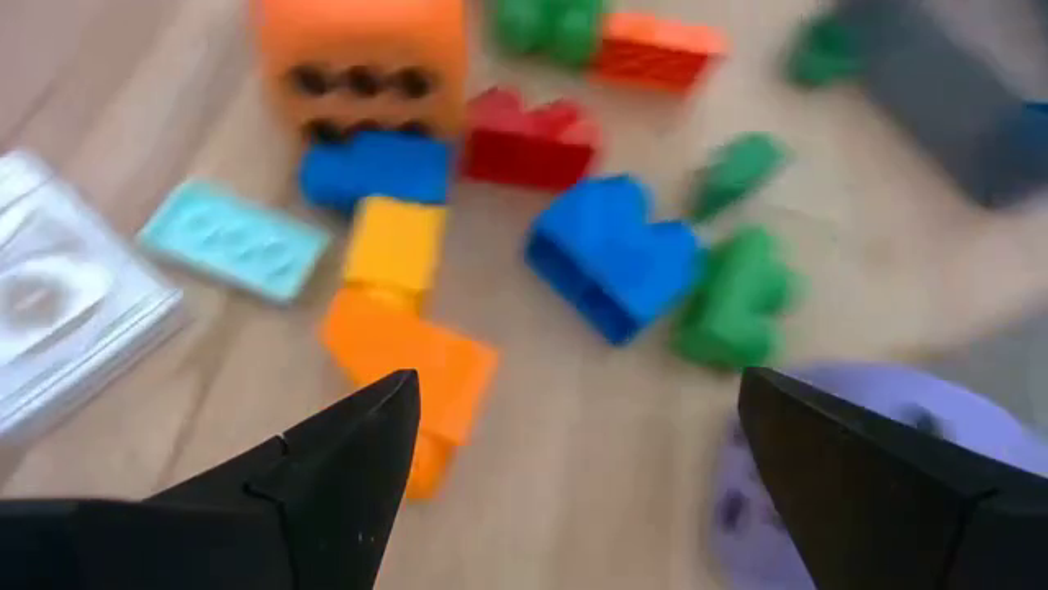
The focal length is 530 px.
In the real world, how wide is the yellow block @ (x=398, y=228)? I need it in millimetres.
About 34 mm.
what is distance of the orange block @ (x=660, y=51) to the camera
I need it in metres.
About 0.289 m.
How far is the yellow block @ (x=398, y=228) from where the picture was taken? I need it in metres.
About 0.209 m.
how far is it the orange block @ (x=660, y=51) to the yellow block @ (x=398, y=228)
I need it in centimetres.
About 18.2 cm.
